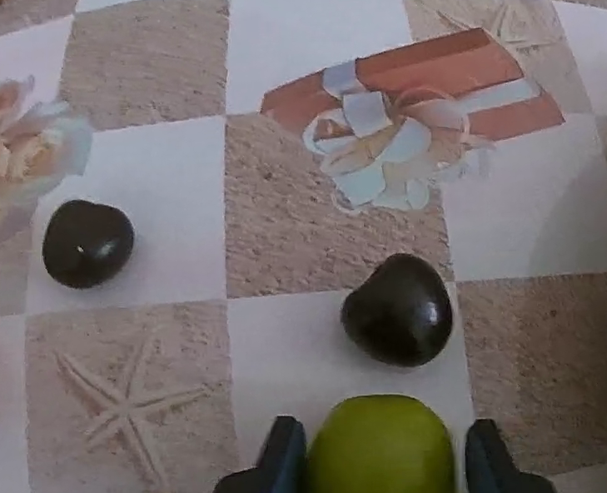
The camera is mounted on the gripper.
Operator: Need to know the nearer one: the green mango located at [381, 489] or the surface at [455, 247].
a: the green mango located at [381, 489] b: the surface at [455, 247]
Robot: a
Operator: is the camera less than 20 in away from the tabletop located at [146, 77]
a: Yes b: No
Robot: a
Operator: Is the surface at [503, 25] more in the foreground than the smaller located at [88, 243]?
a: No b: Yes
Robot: a
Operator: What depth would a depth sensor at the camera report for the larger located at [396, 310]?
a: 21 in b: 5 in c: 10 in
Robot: b
